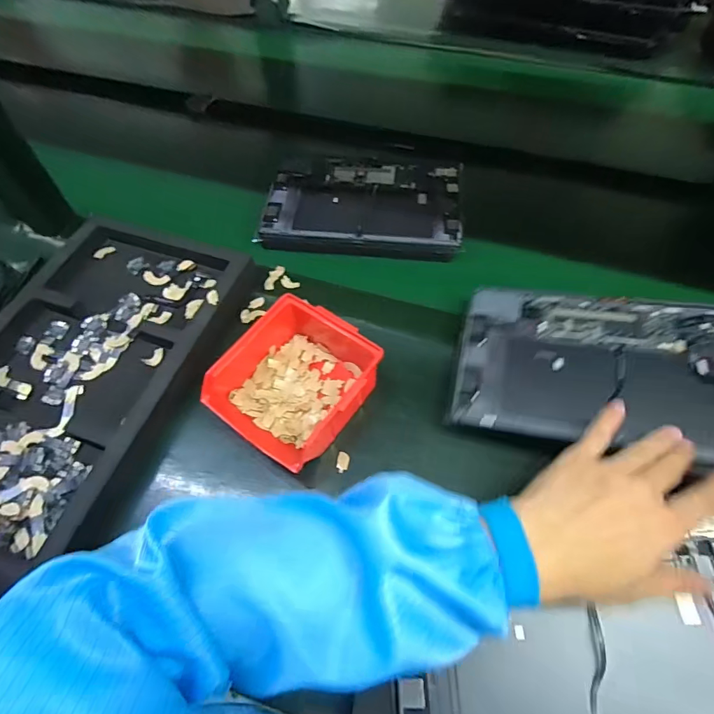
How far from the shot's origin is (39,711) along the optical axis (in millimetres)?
167

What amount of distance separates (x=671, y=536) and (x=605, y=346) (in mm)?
191

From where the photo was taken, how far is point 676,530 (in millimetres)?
275

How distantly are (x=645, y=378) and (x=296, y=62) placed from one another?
3.227 ft

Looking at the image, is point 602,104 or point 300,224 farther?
point 602,104

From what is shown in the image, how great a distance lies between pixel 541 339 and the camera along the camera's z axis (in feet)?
1.40

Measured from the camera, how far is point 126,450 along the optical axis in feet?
1.25

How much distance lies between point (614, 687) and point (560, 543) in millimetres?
128

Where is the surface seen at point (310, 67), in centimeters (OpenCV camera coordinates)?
(-10.8, -66.8, 98.7)

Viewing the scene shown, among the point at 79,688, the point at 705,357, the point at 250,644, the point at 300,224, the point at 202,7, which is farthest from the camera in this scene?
the point at 202,7

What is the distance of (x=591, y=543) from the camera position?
0.25m

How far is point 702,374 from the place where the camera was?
0.38 meters

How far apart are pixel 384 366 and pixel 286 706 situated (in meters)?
0.29

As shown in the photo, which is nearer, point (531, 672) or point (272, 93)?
point (531, 672)

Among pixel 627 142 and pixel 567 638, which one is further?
pixel 627 142

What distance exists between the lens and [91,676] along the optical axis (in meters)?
0.18

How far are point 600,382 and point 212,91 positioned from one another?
154.8 centimetres

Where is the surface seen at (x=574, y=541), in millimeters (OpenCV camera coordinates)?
(127, 108, 249)

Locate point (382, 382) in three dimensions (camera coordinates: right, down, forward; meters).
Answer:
(0.026, 0.026, 0.438)

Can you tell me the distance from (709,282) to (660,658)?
796 millimetres

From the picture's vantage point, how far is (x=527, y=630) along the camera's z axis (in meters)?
0.31

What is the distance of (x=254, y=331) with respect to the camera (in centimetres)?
41.5

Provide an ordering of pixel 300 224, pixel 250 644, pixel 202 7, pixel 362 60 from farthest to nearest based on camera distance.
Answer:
pixel 202 7
pixel 362 60
pixel 300 224
pixel 250 644
